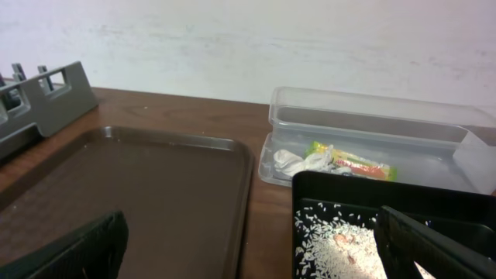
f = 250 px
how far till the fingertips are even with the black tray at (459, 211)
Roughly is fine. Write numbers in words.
one hundred seventy-seven millimetres
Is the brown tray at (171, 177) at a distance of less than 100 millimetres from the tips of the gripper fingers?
nope
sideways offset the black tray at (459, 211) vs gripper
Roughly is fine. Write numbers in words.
two hundred sixty-seven millimetres to the right
